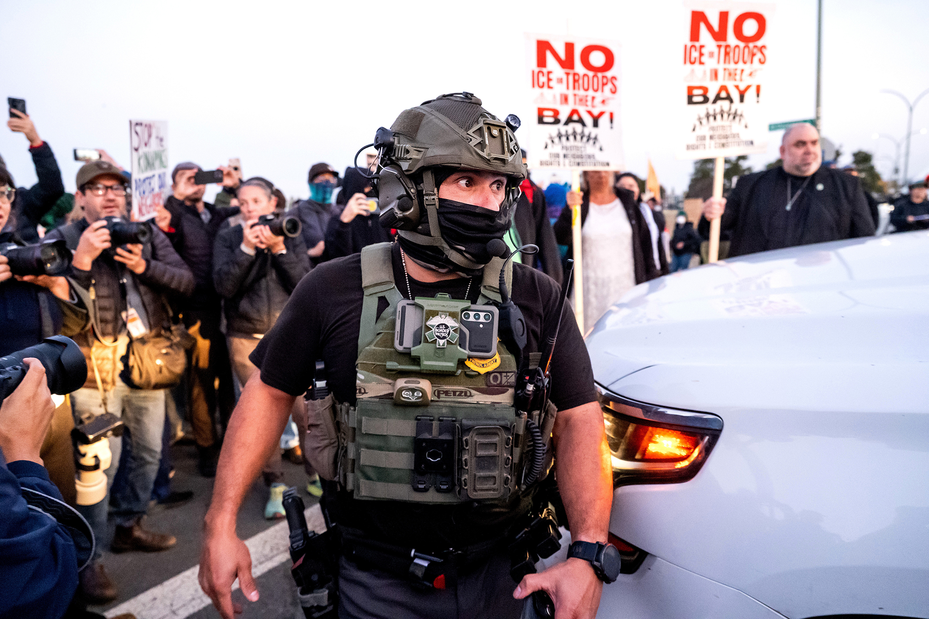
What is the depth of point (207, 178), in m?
3.60
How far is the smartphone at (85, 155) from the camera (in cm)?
400.0
